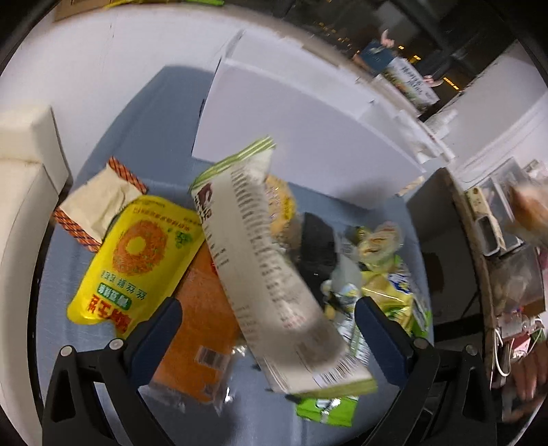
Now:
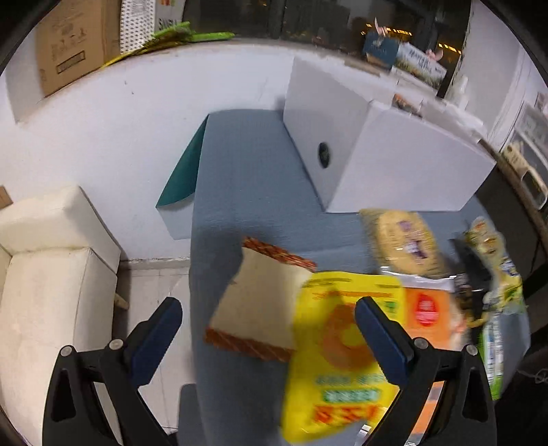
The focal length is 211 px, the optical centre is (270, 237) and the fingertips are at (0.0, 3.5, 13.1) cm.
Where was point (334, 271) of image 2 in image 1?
[157, 196]
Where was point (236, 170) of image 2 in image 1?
[146, 111]
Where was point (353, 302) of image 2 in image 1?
[153, 222]
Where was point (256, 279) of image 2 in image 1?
[101, 186]
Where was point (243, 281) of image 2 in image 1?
[91, 184]
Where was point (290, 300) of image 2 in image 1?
[116, 207]
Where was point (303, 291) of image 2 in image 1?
[131, 205]
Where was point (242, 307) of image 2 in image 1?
[82, 201]
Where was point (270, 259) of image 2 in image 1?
[116, 175]
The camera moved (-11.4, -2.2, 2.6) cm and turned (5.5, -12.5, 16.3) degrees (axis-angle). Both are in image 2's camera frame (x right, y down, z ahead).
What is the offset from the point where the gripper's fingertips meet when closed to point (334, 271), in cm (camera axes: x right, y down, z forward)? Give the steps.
Same point in image 1: (157, 196)
Lens distortion: too large to triangulate
Estimated depth ≈ 15.9 cm
Right of the camera ≈ 5.0 cm
Down from the camera ≈ 2.7 cm
From the fingertips = (right, down, depth) − fingertips = (5.0, 2.7, 15.9) − (0.0, 3.5, 13.1) = (5.0, -0.8, 2.8) cm
Between the fingers? no
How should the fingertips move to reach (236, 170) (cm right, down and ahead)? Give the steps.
Same point in image 1: (146, 111)
Lens distortion: too large to triangulate
Estimated depth ≈ 23.0 cm
Right of the camera ≈ -3.9 cm
Down from the camera ≈ -7.7 cm
From the fingertips = (right, down, depth) − fingertips = (-3.9, -7.7, 23.0) − (0.0, 3.5, 13.1) = (-3.9, -11.2, 9.9) cm
Between the fingers? no
